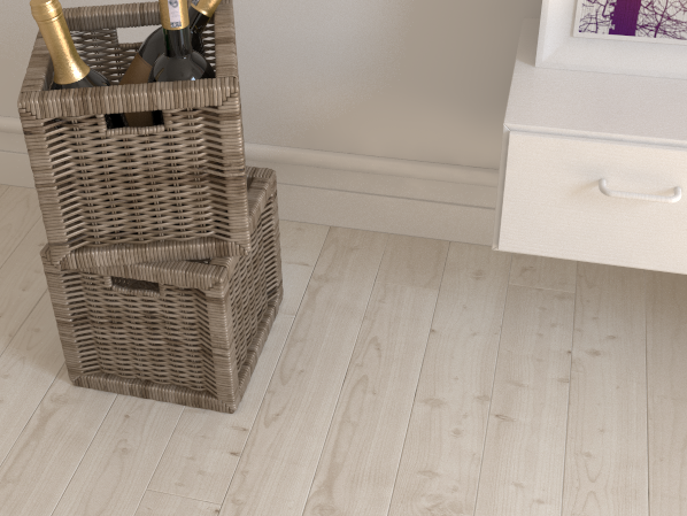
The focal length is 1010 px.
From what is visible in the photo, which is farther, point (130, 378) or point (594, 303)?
point (594, 303)

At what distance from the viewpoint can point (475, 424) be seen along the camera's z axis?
152 centimetres

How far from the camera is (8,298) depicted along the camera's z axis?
1750 millimetres

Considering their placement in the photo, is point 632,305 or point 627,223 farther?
point 632,305

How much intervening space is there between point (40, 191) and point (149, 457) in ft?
1.41

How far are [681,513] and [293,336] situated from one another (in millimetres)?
631

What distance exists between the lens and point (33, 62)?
1.30 m

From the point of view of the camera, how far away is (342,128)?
1.78 meters

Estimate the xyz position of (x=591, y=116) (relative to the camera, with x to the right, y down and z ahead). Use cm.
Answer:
(32, -19, 135)

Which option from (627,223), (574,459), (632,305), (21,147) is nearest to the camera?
(627,223)

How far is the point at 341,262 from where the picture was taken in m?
1.82

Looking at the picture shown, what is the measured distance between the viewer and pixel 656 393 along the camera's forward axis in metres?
1.57

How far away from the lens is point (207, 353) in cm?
148

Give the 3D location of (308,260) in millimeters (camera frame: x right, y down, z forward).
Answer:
(-64, 4, 1826)

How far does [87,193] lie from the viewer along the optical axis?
1324 millimetres

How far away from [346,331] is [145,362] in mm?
343

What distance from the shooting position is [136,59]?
1405 millimetres

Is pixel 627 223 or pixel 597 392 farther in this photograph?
pixel 597 392

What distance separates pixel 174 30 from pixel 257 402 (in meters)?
0.60

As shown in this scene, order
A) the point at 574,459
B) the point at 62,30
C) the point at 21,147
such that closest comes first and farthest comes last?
the point at 62,30
the point at 574,459
the point at 21,147

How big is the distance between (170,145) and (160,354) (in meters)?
0.37

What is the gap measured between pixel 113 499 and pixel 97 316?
0.26 m

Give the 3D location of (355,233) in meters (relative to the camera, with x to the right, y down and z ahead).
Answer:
(0.02, -0.05, 1.89)
